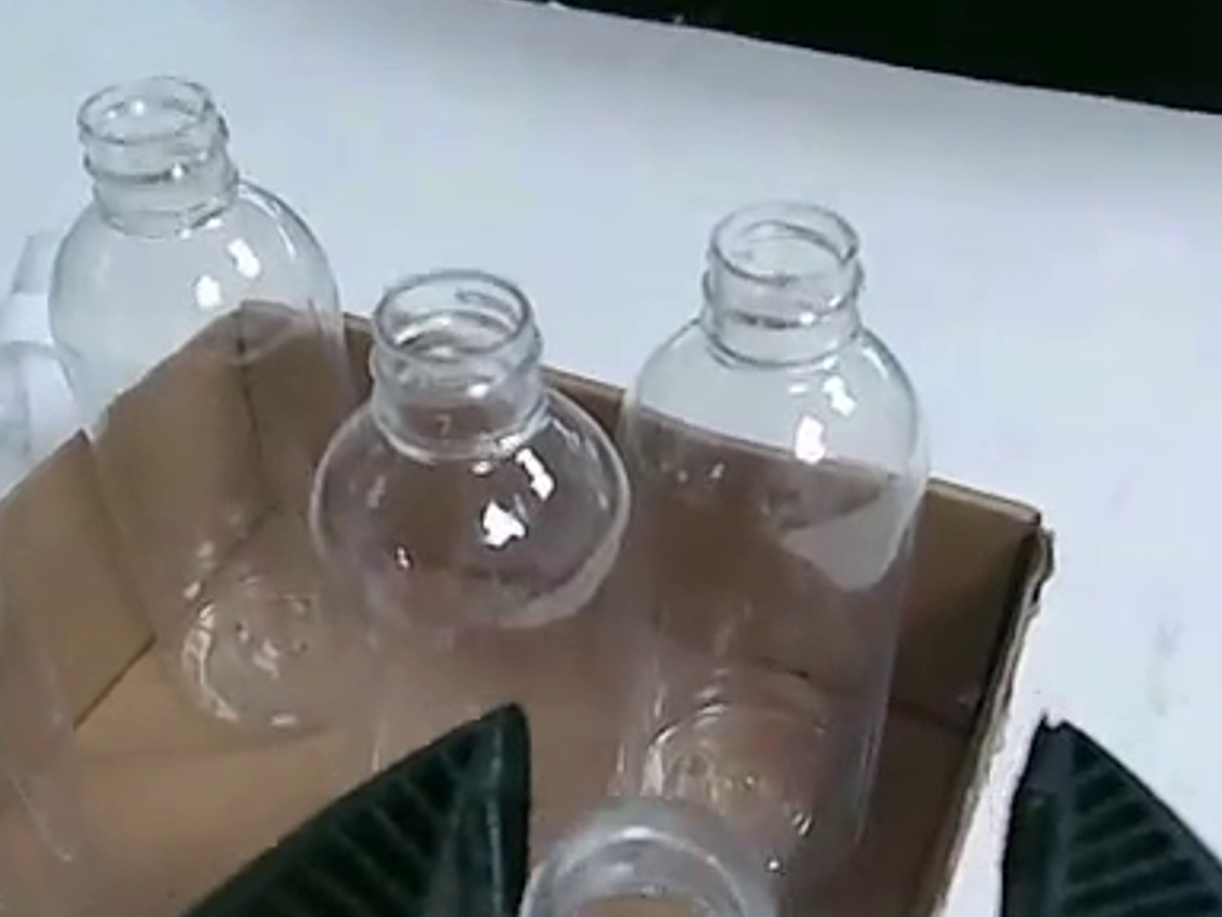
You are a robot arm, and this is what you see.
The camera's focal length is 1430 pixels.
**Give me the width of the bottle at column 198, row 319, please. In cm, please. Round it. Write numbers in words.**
four centimetres

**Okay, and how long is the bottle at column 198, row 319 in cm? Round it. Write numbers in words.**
eleven centimetres

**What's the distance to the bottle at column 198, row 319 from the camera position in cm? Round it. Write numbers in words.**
twenty centimetres

